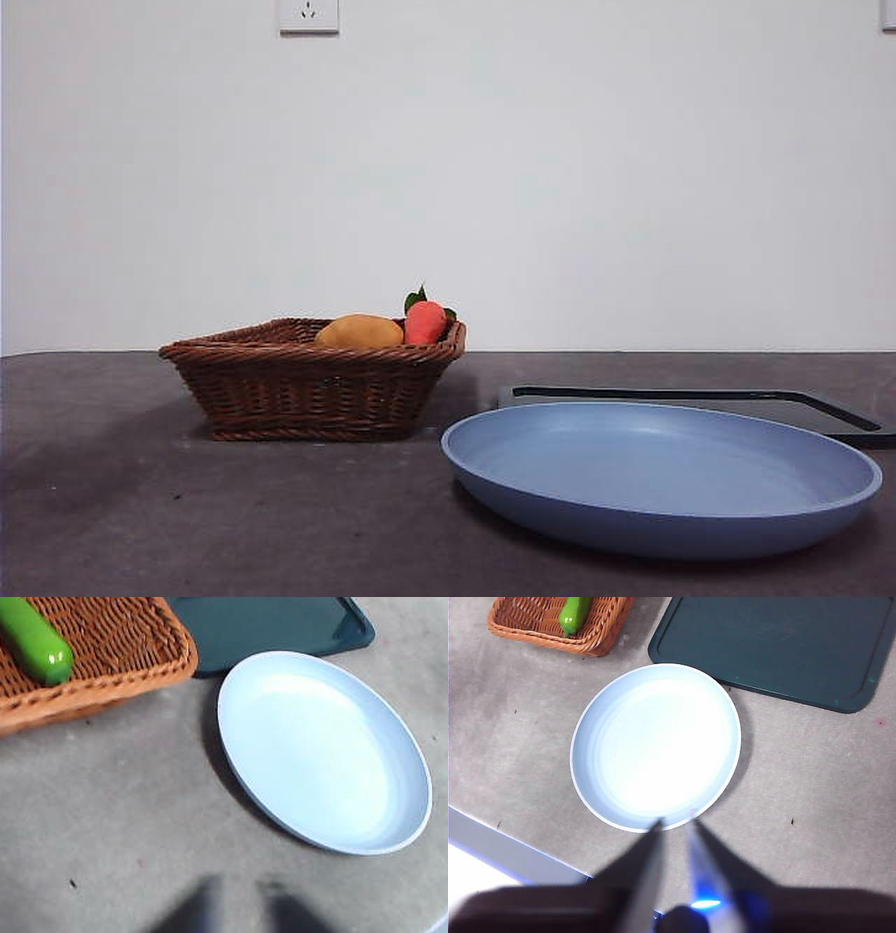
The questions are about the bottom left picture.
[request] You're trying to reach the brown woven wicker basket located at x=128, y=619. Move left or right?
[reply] left
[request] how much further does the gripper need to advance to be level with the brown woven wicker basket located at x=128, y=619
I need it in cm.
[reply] 30.3
